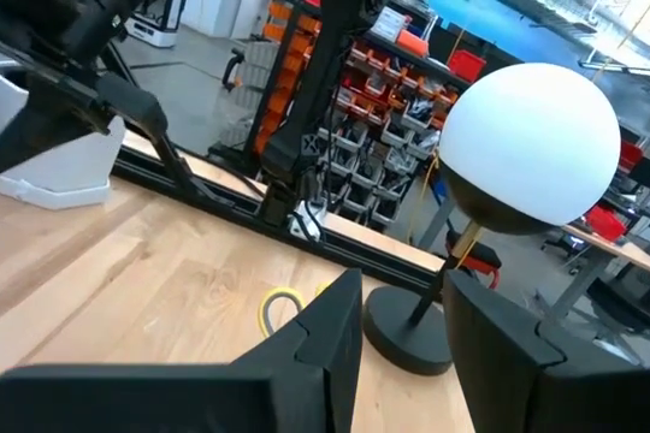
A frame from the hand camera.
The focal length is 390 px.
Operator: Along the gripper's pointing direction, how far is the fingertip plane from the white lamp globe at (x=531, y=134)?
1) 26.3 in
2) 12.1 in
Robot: 2
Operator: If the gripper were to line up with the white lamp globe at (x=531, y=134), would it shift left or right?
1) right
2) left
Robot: 1
